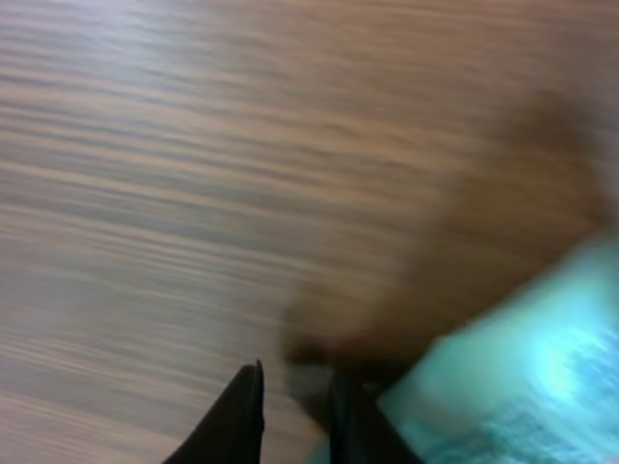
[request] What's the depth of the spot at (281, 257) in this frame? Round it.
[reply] 0.10 meters
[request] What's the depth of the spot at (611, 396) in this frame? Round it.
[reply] 0.09 meters
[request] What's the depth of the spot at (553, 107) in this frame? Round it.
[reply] 0.08 meters
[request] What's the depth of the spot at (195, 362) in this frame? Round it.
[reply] 0.11 meters
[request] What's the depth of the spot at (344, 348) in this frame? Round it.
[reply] 0.10 meters
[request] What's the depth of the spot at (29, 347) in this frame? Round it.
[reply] 0.12 meters
